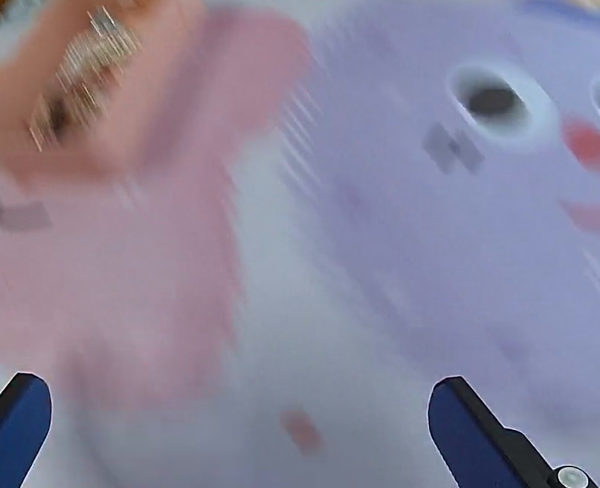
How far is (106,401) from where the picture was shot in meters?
0.21

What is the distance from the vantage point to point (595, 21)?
288 mm

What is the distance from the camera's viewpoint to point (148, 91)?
303 millimetres

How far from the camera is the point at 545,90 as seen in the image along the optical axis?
0.26m

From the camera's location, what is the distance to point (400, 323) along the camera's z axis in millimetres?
211

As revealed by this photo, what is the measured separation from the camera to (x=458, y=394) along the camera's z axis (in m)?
0.10

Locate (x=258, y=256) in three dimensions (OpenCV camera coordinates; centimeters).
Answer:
(-2.1, 0.6, 23.6)

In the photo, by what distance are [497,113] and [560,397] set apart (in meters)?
0.17

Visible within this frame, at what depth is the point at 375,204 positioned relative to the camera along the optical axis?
24.0 centimetres

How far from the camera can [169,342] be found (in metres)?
0.22

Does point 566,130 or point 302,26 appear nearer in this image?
point 566,130

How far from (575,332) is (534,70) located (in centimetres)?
17.9

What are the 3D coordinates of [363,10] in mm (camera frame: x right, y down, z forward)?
(53, -177, 315)

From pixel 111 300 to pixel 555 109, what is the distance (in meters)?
0.30

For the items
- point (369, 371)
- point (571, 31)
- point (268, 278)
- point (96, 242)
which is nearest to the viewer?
point (369, 371)

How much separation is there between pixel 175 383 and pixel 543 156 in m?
0.24

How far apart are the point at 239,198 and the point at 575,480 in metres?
0.22

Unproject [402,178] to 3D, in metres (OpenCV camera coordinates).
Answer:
(0.057, -0.035, 0.245)

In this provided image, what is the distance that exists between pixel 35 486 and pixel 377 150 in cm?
27.0

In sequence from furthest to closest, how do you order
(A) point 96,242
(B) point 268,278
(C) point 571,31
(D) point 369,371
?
(C) point 571,31
(A) point 96,242
(B) point 268,278
(D) point 369,371

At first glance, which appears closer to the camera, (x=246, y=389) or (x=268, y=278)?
(x=246, y=389)

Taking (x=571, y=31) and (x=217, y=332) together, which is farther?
(x=571, y=31)

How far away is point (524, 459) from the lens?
0.08m
